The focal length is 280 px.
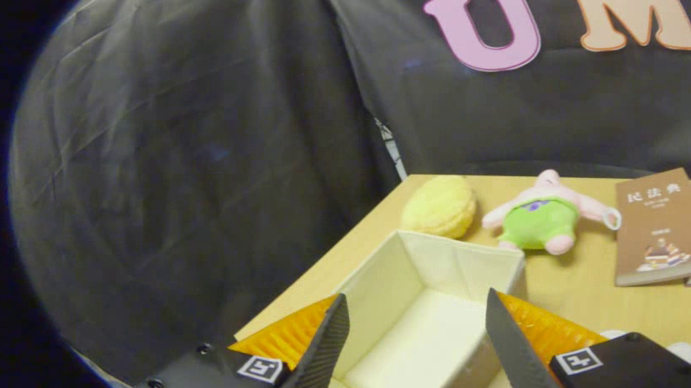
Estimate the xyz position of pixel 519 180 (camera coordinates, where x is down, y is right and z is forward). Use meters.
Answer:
(-0.041, 0.438, 0.599)

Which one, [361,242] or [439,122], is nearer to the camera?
[361,242]

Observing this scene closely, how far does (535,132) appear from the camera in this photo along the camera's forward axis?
61.0 centimetres

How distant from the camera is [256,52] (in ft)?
2.22

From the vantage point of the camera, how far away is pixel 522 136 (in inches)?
25.31

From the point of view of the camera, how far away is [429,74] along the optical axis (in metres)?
0.73

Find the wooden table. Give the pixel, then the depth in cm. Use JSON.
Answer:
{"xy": [630, 314], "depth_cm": 18.5}

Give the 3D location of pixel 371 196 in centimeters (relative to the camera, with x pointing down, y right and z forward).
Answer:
(0.8, 8.6, 93.0)

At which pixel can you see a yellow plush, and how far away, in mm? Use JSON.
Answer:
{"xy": [439, 206], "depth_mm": 521}

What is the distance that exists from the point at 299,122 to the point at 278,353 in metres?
0.76

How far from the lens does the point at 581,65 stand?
0.41 meters

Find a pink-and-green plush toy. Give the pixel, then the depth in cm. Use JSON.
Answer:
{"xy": [547, 219], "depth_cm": 33.5}

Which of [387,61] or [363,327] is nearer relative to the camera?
[363,327]

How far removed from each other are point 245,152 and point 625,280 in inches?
34.05

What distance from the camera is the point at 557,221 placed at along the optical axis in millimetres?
323

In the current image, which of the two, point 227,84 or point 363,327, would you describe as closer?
point 363,327

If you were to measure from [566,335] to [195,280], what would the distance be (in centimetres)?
77.4

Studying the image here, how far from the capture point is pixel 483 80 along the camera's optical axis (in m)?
0.63

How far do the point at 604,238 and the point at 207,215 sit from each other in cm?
87.6

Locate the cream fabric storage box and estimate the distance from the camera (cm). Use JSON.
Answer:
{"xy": [419, 332], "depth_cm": 36.7}

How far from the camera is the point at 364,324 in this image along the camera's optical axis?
14.31 inches
